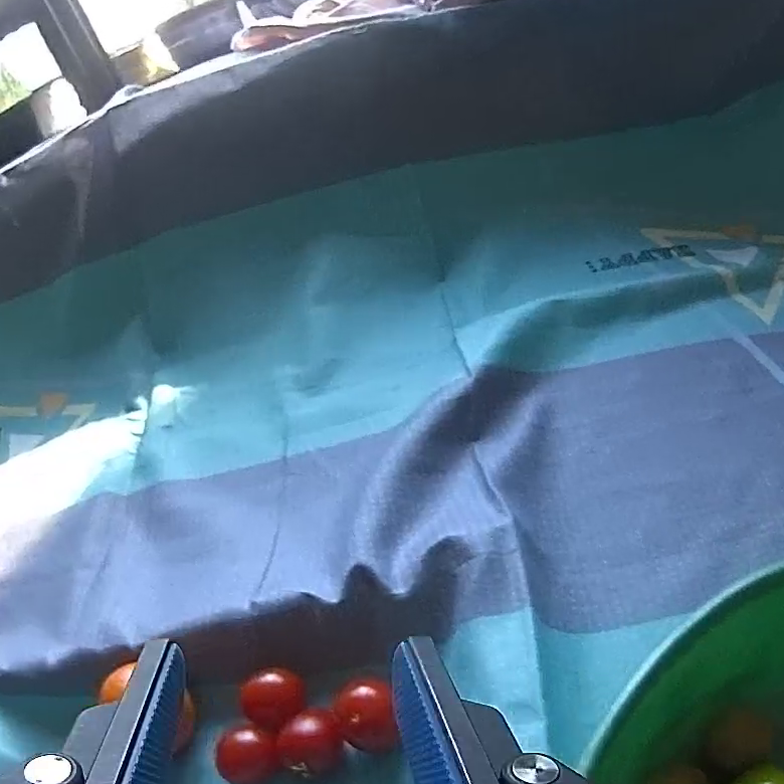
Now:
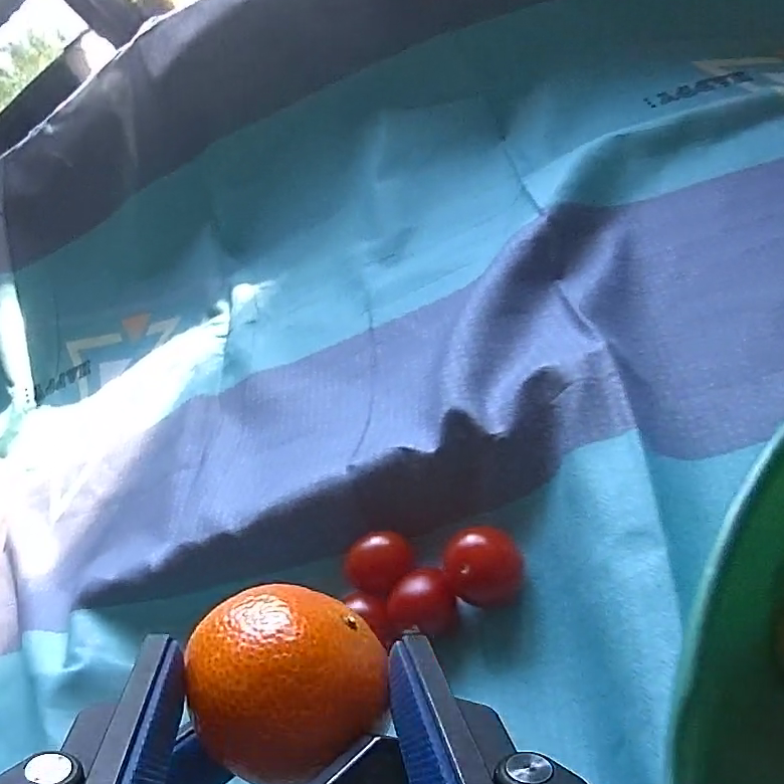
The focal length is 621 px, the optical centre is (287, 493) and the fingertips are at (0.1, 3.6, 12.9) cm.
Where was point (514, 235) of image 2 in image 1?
[438, 390]
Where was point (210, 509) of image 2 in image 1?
[112, 617]
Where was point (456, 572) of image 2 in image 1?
[346, 718]
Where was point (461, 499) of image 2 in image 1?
[357, 650]
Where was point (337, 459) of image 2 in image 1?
[239, 591]
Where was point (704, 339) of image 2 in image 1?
[605, 516]
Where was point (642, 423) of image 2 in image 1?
[537, 599]
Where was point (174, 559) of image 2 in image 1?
[70, 661]
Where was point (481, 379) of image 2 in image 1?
[389, 536]
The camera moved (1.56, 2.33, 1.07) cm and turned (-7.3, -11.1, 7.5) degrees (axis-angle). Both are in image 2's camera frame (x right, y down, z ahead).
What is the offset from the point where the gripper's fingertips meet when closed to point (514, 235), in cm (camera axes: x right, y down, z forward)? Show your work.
Same point in image 1: (438, 390)
Lens distortion: too large to triangulate
Depth by eye ~ 28.7 cm
Right of the camera ~ 11.7 cm
Down from the camera ~ -13.4 cm
From the fingertips = (right, down, depth) - fingertips = (11.7, -13.4, 28.7) - (0.1, 3.6, 12.9) = (11.6, -17.0, 15.8) cm
Between the fingers? no
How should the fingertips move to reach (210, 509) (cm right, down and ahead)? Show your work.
Same point in image 1: (112, 617)
Lens distortion: too large to triangulate
Depth by eye ~ 31.4 cm
Right of the camera = (x - centre x) * depth / focal length = (210 - 287) * 31.4 / 621 = -3.9 cm
Down from the camera = (y - centre y) * depth / focal length = (509 - 493) * 31.4 / 621 = 0.8 cm
From the fingertips = (right, down, depth) - fingertips = (-3.9, 0.8, 31.4) - (0.1, 3.6, 12.9) = (-4.0, -2.8, 18.5) cm
Between the fingers? no
